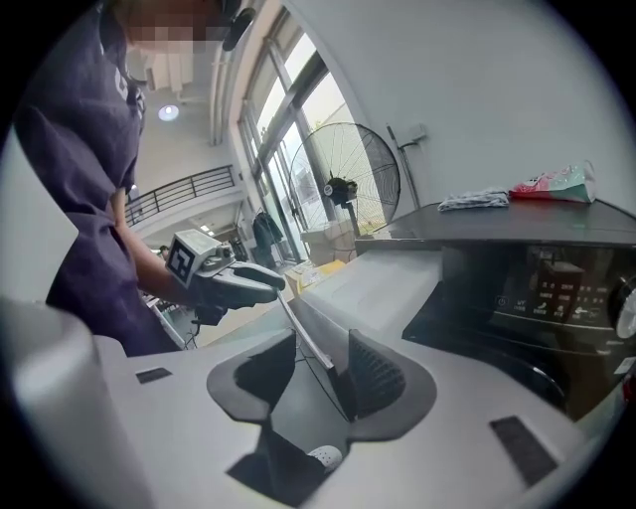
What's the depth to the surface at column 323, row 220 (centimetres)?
Roughly 212cm

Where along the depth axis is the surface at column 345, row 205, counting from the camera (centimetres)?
Roughly 93cm

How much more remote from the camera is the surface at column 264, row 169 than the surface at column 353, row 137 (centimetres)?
Roughly 189cm

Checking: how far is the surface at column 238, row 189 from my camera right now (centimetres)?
Roughly 451cm

